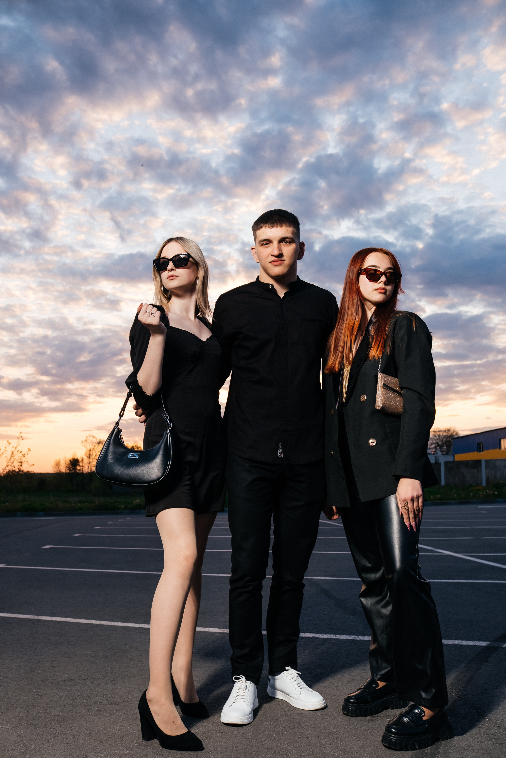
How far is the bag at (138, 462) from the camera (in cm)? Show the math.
Edge pixels: (162, 400), (131, 486)
Physical size ≈ 29.2 cm
Size in pixels = √((162 − 131)² + (486 − 400)²) = 91 px
Focal length ≈ 740 px
Depth = focal length × physical size ÷ size in pixels = 740 × 29.2 ÷ 91 = 237.5 cm
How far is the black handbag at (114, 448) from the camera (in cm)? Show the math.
Edge pixels: (162, 400), (128, 486)
Physical size ≈ 29.4 cm
Size in pixels = √((162 − 128)² + (486 − 400)²) = 92 px
Depth = focal length × physical size ÷ size in pixels = 740 × 29.4 ÷ 92 = 236.5 cm
